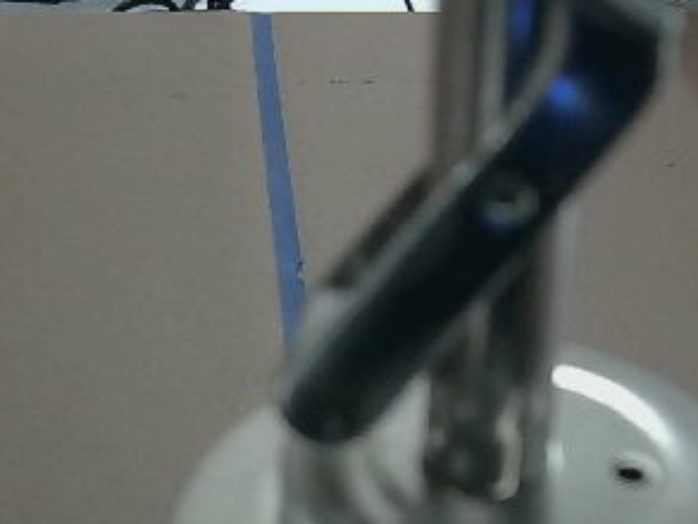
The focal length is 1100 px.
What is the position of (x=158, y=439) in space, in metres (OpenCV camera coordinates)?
(-0.059, 0.055, 0.339)

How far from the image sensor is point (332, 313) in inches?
5.52

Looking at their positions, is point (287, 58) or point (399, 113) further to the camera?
point (287, 58)

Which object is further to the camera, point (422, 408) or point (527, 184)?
point (422, 408)

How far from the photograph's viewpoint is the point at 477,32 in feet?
0.42

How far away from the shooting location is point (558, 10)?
0.401ft

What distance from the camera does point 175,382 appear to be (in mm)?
360

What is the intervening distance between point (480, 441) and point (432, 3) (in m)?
0.74

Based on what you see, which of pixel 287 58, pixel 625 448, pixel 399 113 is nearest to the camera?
pixel 625 448

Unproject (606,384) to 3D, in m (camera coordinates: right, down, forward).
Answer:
(0.039, 0.019, 0.167)

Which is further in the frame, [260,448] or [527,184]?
[260,448]

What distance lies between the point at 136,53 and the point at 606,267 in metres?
0.26

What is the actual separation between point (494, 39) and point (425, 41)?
1.489ft

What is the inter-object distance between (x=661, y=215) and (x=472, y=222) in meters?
0.35

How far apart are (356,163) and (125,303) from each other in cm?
13.1

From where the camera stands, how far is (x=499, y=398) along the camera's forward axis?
0.464 ft

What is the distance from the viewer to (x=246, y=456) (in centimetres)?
17.0

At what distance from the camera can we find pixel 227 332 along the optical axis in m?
0.38

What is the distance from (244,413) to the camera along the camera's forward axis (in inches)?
13.81

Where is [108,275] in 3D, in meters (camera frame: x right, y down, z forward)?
(-0.088, 0.005, 0.404)

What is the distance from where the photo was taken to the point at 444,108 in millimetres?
138

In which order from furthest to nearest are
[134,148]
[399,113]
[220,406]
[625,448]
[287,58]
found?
[287,58], [399,113], [134,148], [220,406], [625,448]

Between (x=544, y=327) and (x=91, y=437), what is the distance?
22.9cm
